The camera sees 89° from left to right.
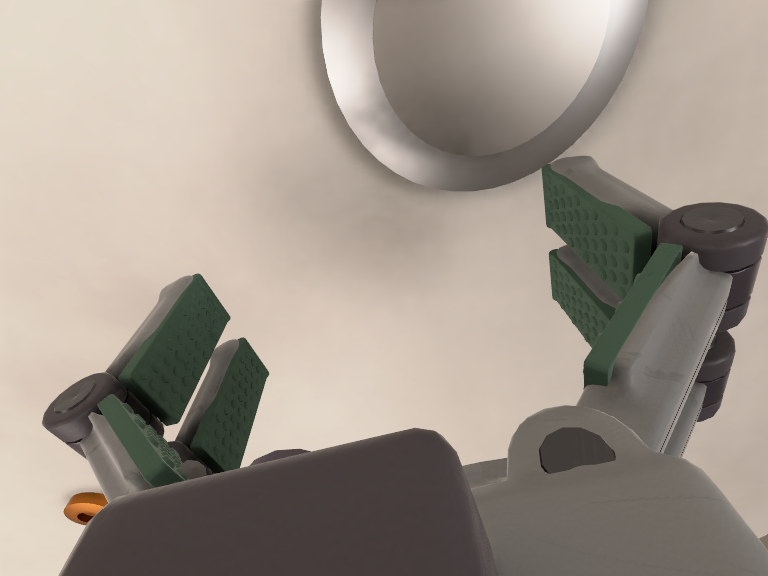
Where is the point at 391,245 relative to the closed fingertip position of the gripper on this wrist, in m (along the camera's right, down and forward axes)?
(0.004, -0.019, 0.052)

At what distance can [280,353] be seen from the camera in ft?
0.733

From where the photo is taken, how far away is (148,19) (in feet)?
0.437

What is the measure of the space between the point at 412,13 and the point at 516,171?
0.230 ft

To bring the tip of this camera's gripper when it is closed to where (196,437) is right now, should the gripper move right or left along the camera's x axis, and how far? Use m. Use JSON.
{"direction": "left", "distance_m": 0.054}

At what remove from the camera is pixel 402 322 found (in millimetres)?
215

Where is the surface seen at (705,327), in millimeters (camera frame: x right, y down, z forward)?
(51, 6, 62)

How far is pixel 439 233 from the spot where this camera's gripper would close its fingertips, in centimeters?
6.1

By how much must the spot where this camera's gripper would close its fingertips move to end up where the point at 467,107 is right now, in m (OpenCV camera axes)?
(0.029, -0.063, 0.002)

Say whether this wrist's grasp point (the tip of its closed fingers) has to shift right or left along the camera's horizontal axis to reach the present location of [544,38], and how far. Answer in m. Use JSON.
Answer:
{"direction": "right", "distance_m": 0.052}

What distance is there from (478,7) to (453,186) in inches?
2.39

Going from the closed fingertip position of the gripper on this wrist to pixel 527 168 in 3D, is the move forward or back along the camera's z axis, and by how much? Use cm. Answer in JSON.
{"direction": "forward", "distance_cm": 2.3}

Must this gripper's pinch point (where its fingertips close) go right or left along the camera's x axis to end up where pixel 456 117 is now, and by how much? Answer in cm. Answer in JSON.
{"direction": "right", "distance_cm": 2.6}

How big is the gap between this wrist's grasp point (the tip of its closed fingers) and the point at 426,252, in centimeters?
6.1

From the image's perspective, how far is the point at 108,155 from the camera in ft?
0.517

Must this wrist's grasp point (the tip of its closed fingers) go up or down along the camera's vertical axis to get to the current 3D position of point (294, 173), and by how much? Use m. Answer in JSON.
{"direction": "up", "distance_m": 0.048}

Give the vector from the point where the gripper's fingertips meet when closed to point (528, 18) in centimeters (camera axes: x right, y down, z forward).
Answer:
(4.6, -8.5, -1.2)

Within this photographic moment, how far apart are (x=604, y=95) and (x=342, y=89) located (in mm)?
97

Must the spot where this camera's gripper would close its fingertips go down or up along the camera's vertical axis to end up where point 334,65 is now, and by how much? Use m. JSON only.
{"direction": "up", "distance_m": 0.076}

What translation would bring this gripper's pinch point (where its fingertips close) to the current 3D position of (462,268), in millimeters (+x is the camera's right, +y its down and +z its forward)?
(40, -9, 61)
